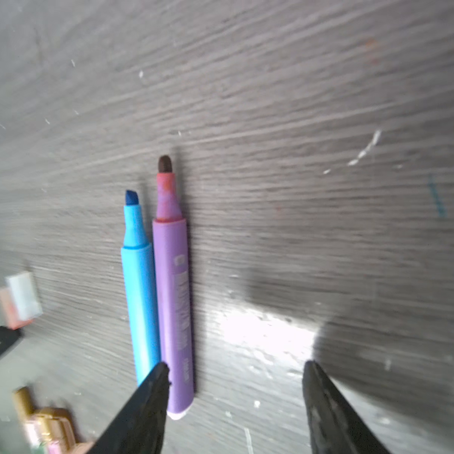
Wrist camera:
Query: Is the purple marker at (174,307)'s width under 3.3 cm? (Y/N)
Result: Y
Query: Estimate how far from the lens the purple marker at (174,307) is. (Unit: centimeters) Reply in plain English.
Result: In camera coordinates, the purple marker at (174,307) has a depth of 11.8 cm.
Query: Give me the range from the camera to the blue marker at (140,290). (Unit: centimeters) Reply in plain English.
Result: From the viewpoint of this photo, the blue marker at (140,290) is 12.2 cm away.
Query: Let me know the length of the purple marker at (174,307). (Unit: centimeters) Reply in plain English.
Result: Taking its longest dimension, the purple marker at (174,307) measures about 9.1 cm.
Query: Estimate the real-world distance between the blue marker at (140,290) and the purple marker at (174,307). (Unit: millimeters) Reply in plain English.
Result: The distance of the blue marker at (140,290) from the purple marker at (174,307) is about 19 mm.
